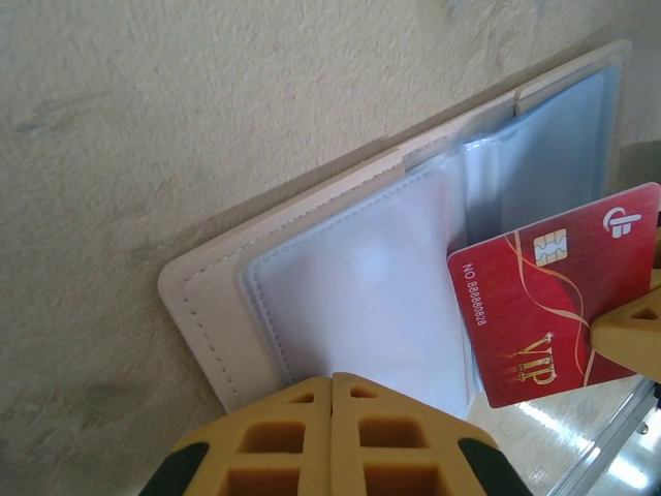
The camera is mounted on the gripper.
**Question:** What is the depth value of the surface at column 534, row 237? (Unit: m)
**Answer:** 0.107 metres.

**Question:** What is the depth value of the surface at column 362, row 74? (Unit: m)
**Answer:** 0.083 metres.

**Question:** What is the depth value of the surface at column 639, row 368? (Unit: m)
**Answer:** 0.122 metres.

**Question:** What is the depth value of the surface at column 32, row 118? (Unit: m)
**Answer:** 0.054 metres.

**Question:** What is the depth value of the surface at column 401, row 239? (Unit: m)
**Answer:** 0.100 metres.

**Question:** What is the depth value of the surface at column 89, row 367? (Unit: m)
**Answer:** 0.069 metres.

